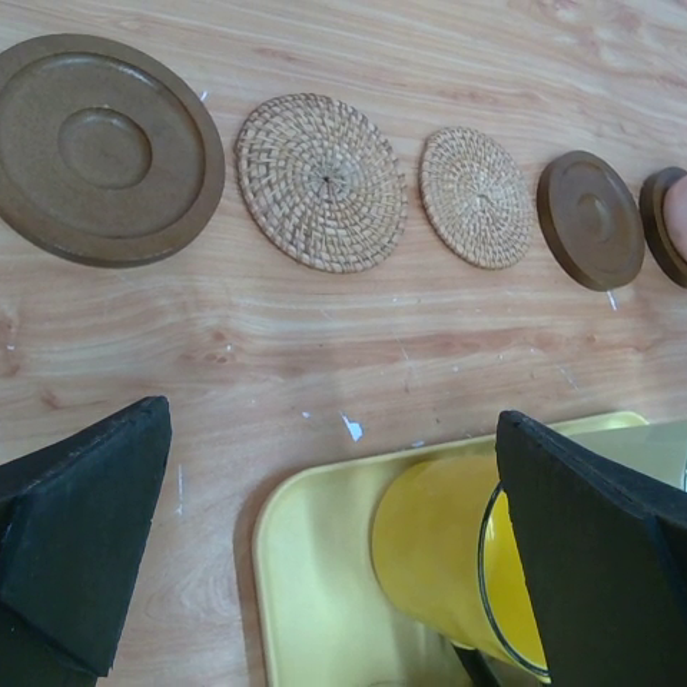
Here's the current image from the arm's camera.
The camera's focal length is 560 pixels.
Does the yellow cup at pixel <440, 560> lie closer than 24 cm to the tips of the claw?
Yep.

